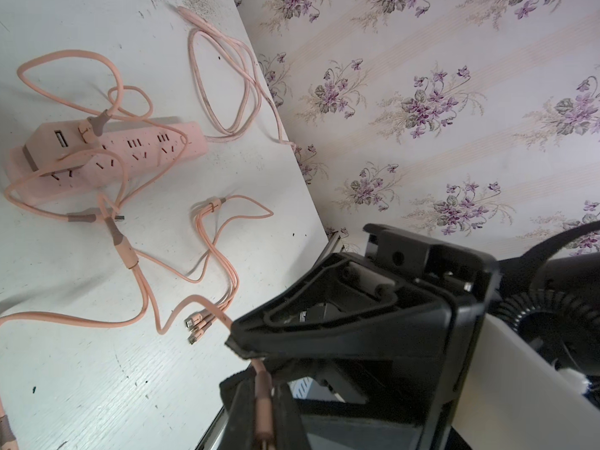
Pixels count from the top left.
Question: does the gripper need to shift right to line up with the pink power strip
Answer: No.

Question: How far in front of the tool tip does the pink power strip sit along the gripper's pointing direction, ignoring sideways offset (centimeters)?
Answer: 27.6 cm.

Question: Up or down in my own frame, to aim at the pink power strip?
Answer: Up.

